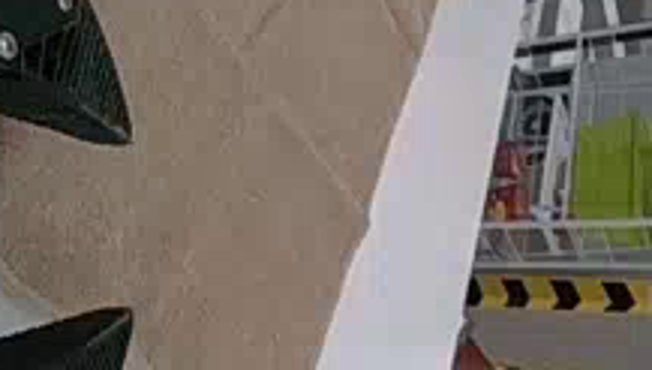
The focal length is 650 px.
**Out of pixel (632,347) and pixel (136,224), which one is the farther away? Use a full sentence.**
Looking at pixel (632,347) and pixel (136,224), the one further back is pixel (632,347).

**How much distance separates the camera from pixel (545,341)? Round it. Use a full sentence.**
In camera coordinates, pixel (545,341) has a depth of 271 centimetres.

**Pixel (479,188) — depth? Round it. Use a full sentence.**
The scene depth at pixel (479,188) is 75 centimetres.

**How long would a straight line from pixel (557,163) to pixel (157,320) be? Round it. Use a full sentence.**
A string stretched from pixel (557,163) to pixel (157,320) would measure 224 centimetres.

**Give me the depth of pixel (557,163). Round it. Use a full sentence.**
From the look of it, pixel (557,163) is 237 centimetres from the camera.

